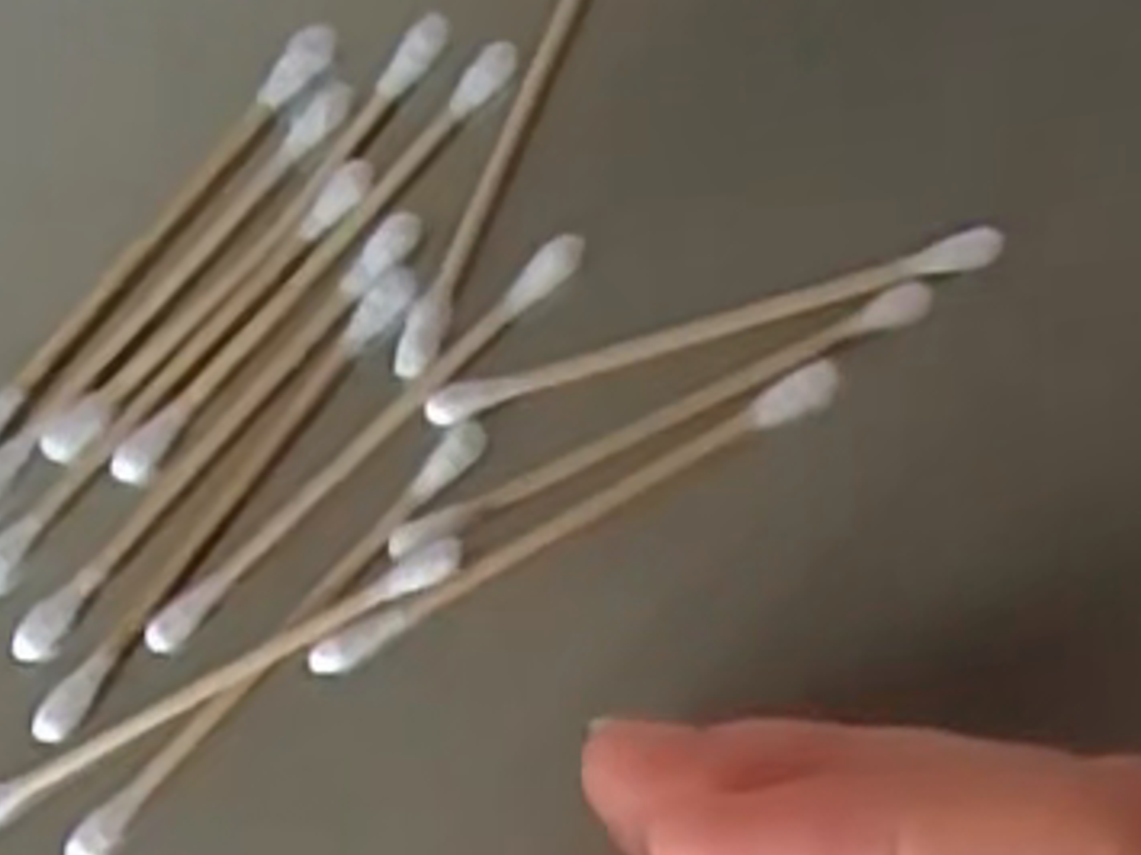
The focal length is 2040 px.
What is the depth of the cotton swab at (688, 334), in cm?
25.3
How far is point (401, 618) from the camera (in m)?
0.247
